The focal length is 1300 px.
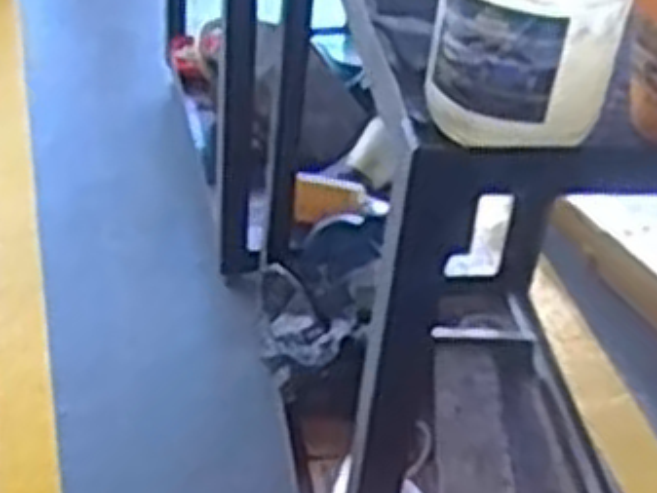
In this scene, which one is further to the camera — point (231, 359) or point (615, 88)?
point (231, 359)

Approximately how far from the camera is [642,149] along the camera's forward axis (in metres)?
1.247

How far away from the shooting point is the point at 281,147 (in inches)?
87.59

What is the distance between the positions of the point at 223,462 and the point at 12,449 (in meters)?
0.366

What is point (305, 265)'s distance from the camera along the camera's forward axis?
2.242 metres

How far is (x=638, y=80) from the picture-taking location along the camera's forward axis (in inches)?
49.79

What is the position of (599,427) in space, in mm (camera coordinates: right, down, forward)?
(472, 319, 2306)

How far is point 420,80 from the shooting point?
51.90 inches

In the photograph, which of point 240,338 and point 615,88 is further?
point 240,338

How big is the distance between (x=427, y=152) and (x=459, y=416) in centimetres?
89.3

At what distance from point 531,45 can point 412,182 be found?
0.155m

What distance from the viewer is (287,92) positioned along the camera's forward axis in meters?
2.227

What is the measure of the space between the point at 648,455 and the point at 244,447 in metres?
0.725

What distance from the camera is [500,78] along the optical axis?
119.0 centimetres

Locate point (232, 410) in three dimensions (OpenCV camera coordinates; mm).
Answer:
(-154, 264, 2075)

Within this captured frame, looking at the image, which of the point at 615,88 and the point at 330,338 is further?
the point at 330,338

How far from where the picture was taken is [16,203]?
2.741m

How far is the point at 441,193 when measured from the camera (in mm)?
1189

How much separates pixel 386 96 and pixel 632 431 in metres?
1.159

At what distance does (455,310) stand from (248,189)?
438mm

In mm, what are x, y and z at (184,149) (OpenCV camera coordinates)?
(-323, -218, 2902)

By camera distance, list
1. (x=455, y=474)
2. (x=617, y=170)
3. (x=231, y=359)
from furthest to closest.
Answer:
(x=231, y=359), (x=455, y=474), (x=617, y=170)

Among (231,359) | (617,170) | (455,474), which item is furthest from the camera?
(231,359)
